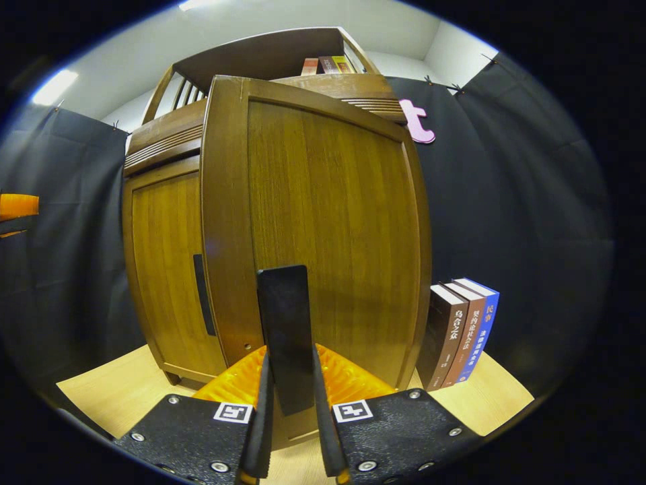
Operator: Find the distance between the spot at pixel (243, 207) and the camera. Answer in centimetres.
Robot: The depth is 14.1 cm.
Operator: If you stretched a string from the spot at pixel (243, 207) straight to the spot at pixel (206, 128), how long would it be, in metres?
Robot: About 0.077 m apart.
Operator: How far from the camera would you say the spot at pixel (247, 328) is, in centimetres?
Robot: 13.9 cm.
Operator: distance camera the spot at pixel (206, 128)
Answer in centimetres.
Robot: The spot at pixel (206, 128) sits about 12.0 cm away.
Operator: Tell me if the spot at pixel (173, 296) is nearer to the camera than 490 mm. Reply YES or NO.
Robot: YES.
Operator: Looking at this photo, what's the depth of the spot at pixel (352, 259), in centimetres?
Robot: About 20.8 cm.
